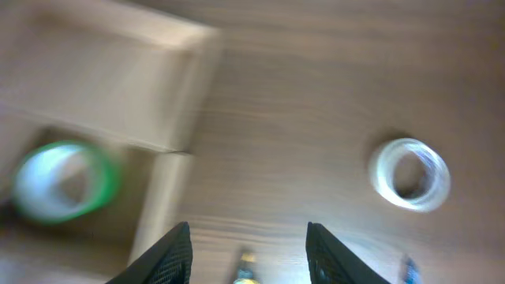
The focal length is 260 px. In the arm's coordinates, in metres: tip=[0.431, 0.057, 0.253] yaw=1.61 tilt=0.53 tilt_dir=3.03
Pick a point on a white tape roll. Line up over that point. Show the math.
White tape roll: pixel (398, 148)
Spot straight below the gripper: (234, 185)
Error right in the picture ≈ 0.240 m
Error up in the picture ≈ 0.053 m
Picture right, in the arm's axes = (cos(yaw), sin(yaw)) = (cos(1.61), sin(1.61)) = (-0.039, 0.999)
Picture up, in the arm's axes = (-sin(yaw), cos(yaw)) = (-0.999, -0.039)
Move = error right * picture right + error up * picture up = 0.240 * (-0.039, 0.999) + 0.053 * (-0.999, -0.039) = (-0.062, 0.238) m
Goal = tip + move = (0.431, 0.057) + (-0.062, 0.238) = (0.369, 0.295) m
Distance to move = sqrt((-0.062)^2 + 0.238^2) = 0.246 m
Lined up already (within 0.02 m)? 0.246 >= 0.02, so no
